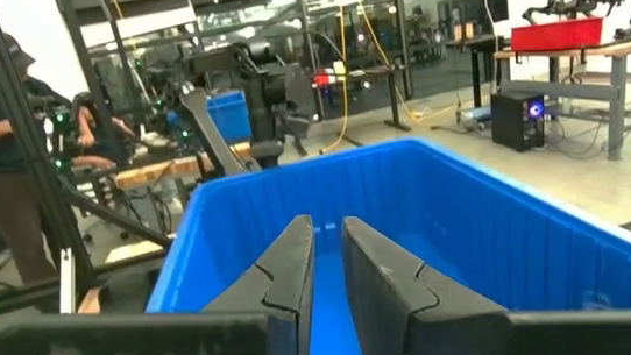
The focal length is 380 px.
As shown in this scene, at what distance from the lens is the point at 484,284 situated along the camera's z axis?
21.89 inches

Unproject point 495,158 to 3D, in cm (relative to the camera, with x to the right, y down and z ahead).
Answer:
(157.7, -16.6, 339.6)

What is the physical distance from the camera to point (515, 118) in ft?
11.174

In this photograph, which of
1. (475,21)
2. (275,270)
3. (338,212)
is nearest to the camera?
(275,270)

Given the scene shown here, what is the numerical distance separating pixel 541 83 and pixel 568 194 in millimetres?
1236

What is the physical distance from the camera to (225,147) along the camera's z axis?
863 mm

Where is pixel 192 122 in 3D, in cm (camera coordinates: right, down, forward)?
(-27.9, -12.4, 84.7)

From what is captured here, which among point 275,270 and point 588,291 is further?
point 588,291

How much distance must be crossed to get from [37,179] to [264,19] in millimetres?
4561

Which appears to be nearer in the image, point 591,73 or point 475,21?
point 591,73

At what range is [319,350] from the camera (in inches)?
19.59

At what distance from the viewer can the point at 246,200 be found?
2.051 feet

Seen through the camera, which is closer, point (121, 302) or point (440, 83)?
point (121, 302)

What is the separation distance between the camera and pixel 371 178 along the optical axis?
0.660 metres

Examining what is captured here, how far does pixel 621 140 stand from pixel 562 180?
625mm

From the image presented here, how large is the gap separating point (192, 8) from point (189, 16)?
0.119 m

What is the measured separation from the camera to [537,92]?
333.8cm

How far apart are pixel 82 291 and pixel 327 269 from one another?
0.545m

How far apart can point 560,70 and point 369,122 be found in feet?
7.733

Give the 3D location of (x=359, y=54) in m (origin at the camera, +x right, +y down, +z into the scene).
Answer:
(0.583, -1.664, 5.102)

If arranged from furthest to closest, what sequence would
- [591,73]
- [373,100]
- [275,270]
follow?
1. [373,100]
2. [591,73]
3. [275,270]

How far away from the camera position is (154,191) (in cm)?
186.7

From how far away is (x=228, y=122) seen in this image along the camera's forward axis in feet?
6.450
